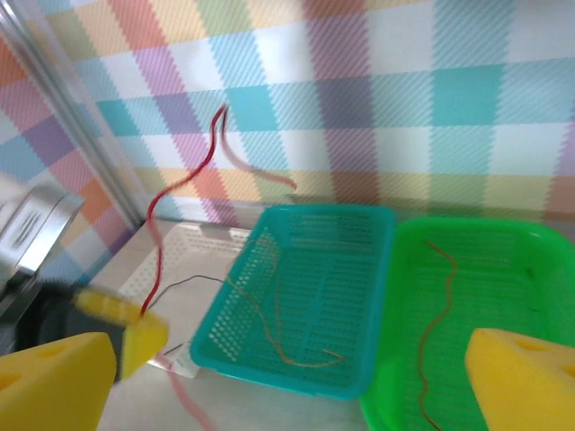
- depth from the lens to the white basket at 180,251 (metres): 0.80
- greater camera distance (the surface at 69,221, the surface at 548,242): surface at 548,242
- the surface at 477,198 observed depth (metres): 0.60
